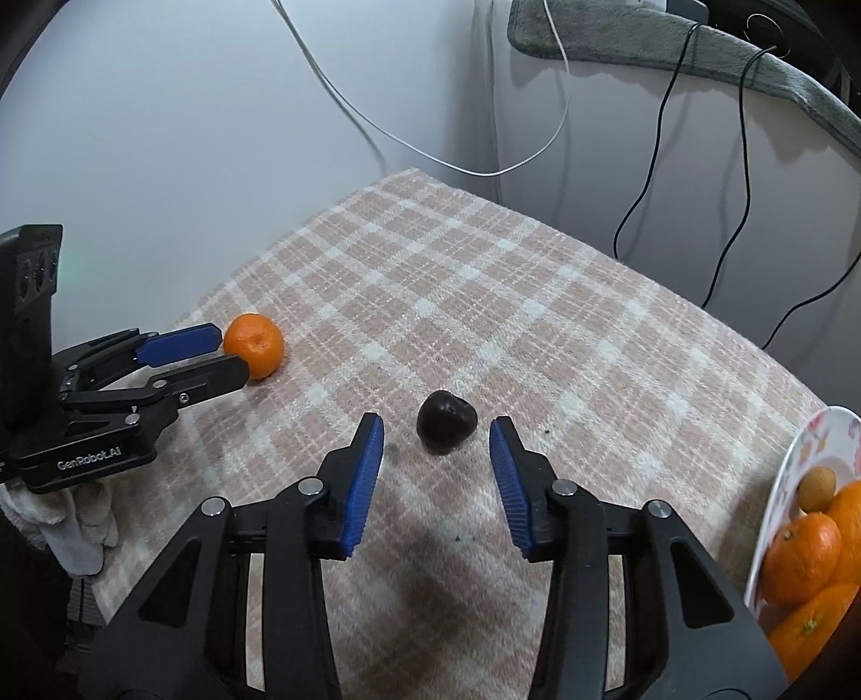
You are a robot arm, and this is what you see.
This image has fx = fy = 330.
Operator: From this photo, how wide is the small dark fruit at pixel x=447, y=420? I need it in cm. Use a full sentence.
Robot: The true width of the small dark fruit at pixel x=447, y=420 is 2.6 centimetres.
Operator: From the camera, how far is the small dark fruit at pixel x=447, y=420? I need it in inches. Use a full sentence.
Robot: From the viewpoint of this photo, the small dark fruit at pixel x=447, y=420 is 5.1 inches away.
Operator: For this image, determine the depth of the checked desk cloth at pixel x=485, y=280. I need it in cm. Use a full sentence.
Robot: The checked desk cloth at pixel x=485, y=280 is at a depth of 19.7 centimetres.
